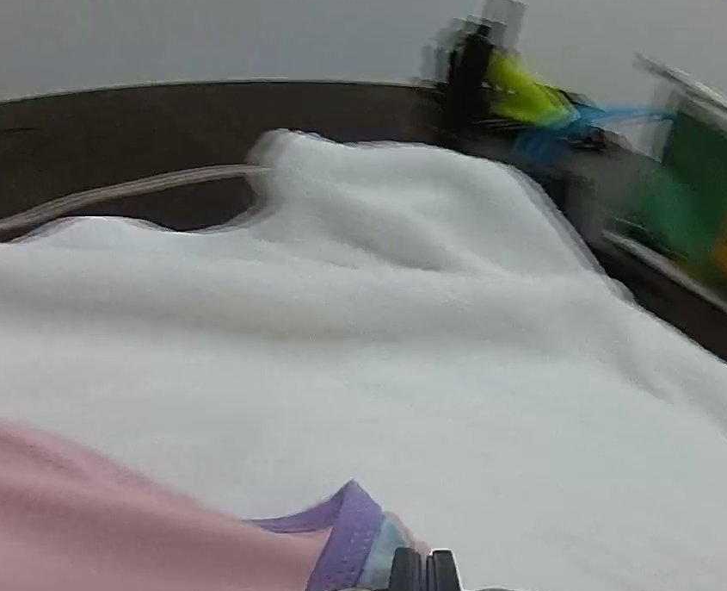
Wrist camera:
> Estimate the real-world distance between the spot at (563, 554) and the spot at (569, 19). Roughly is fine.
105 in
> What's the difference between how far the spot at (643, 190) is and how far the spot at (84, 354) is from the camera? Roughly is fine.
10 in
> Of the spot at (614, 200) and the spot at (378, 180), is the latter farther from the camera?
No
> So how far away from us is the spot at (569, 19) in this picture? Roughly is fine.
96 in
> Estimate how far from the lens the spot at (563, 554) is. Roughly is fine.
9 in
> Depth estimate for the spot at (504, 34), please. Roughly is fine.
24 in
> Distance, the spot at (504, 34) to the spot at (614, 200)? Roughly is fine.
8 in
